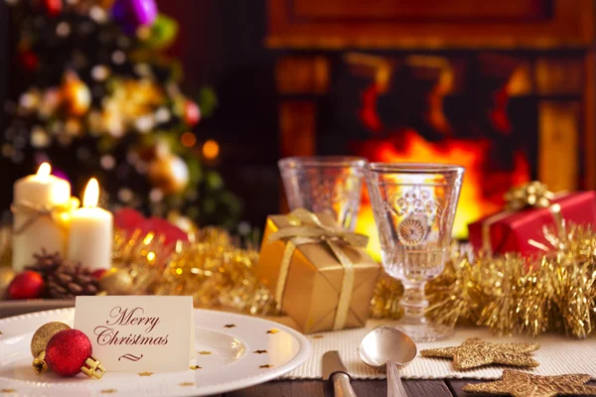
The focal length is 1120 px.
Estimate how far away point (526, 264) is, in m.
1.046
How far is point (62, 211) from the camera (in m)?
1.180
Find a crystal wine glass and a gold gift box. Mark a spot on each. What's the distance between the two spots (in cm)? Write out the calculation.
Crystal wine glass: pixel (414, 232), depth ≈ 100.1 cm
Gold gift box: pixel (317, 278), depth ≈ 100.6 cm
Difference across the image ≈ 9.6 cm
Depth difference = 100.6 − 100.1 = 0.5 cm
Total distance = √(difference across the image² + depth difference²) = √(9.6² + 0.5²) = 9.6 cm
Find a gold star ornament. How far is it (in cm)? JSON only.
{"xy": [486, 353], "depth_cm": 92.9}
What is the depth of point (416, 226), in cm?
100.0
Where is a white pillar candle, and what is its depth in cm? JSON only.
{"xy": [38, 215], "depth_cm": 117.0}
